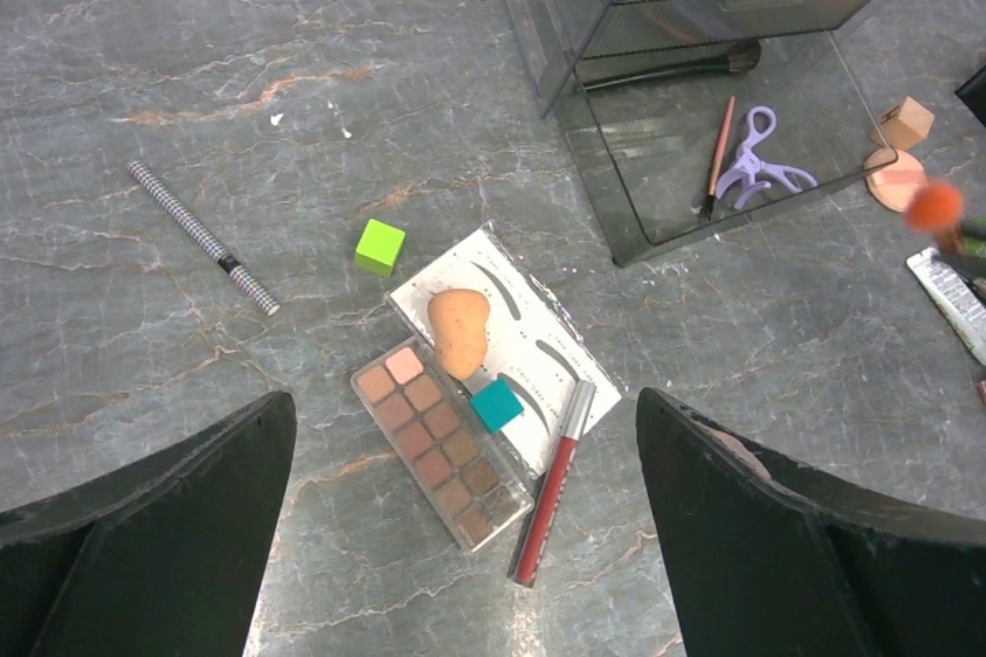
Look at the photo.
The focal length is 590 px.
After rotating this photo by 180 degrees, is the brown palette at [419, 409] to the right or left of the red pencil at [571, 427]? Answer: right
Is it wrong to say the red pencil at [571, 427] isn't to the left of the green cube at [378, 247]? Answer: no
